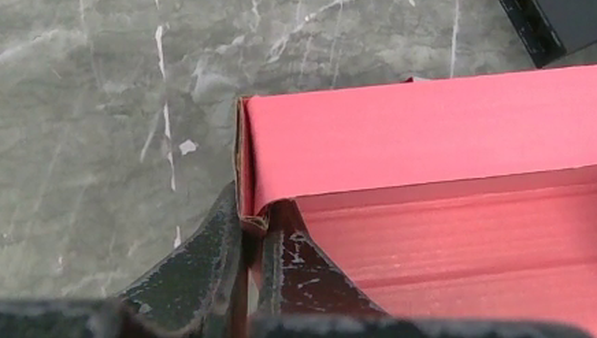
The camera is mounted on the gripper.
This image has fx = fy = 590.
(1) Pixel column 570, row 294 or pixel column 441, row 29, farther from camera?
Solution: Pixel column 441, row 29 lies farther out.
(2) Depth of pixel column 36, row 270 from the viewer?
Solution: 0.233 m from the camera.
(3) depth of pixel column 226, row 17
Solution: Maybe 0.303 m.
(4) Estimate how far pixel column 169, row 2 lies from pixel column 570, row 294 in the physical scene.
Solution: 0.220 m
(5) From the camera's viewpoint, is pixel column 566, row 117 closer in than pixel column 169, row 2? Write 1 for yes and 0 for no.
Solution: 1
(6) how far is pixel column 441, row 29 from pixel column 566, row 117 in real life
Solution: They're about 0.272 m apart.
